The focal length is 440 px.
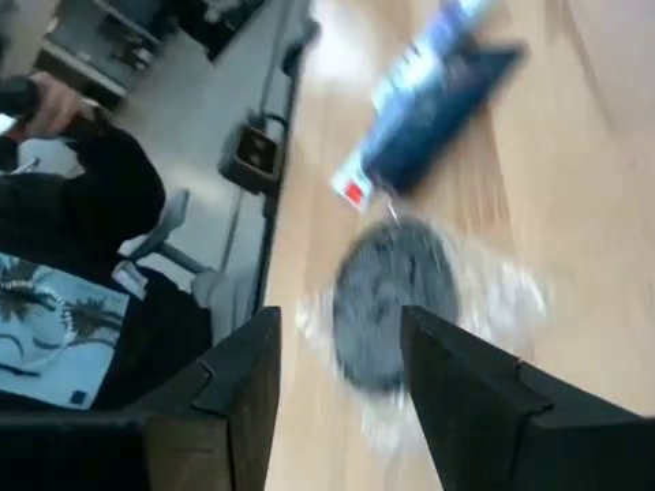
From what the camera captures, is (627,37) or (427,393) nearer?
(427,393)

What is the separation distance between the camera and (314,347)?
271mm

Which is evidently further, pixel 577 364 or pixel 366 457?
pixel 366 457

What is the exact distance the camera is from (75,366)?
1.643 ft

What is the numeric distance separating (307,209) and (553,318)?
0.206 metres

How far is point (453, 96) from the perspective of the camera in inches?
9.81

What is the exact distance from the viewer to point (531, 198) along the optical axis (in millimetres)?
205

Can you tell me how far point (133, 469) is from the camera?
0.113 feet

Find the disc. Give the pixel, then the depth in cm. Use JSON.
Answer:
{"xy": [395, 295], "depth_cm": 23.7}

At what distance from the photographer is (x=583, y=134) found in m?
0.199

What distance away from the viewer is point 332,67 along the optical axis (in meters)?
0.420

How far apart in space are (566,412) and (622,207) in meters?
0.145

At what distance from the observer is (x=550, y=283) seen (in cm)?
18.2

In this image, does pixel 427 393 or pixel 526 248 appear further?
pixel 526 248

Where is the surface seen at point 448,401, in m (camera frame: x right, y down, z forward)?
(0.022, 0.028, 0.081)

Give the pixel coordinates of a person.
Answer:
[37,285]

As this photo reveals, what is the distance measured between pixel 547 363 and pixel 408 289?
7.8 cm

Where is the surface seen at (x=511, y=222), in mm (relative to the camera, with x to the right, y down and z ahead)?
(83, -10, 207)

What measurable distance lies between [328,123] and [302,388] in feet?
0.732
